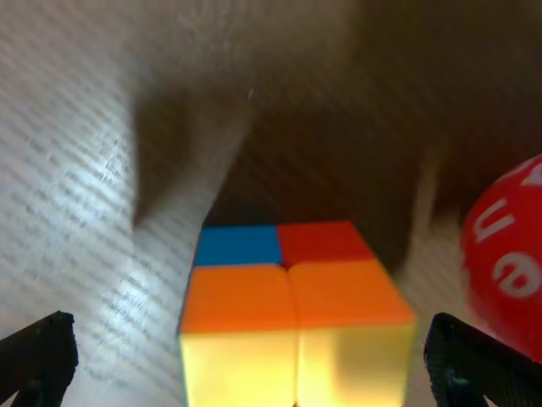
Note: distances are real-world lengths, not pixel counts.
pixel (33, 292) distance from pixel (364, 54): 133 mm
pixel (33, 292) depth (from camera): 122 mm
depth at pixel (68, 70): 99 mm
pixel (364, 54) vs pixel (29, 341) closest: Pixel (29, 341)
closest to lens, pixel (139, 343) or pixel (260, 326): Pixel (260, 326)
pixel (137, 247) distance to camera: 120 mm
